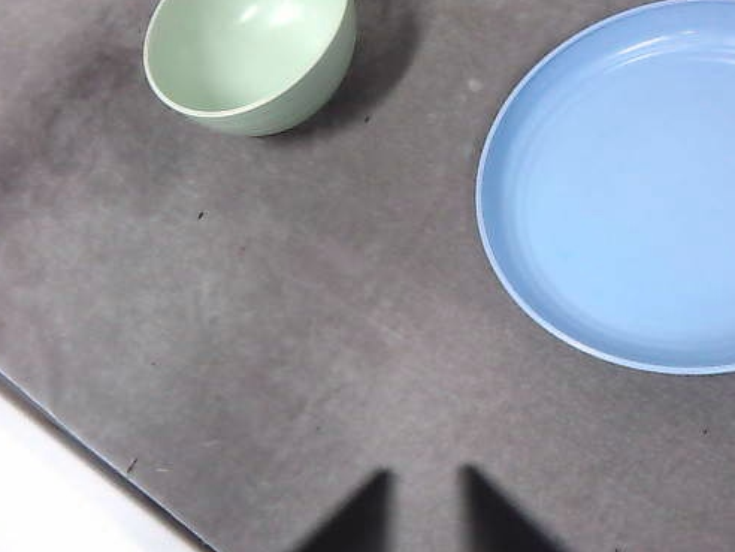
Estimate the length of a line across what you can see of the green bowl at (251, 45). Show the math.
True size ~ 12.7 cm
Edges: (142, 53), (353, 53)
Apparent size = 353 - 142 = 211 px
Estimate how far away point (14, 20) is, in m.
0.56
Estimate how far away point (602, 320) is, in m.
0.33
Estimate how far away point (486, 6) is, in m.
0.42
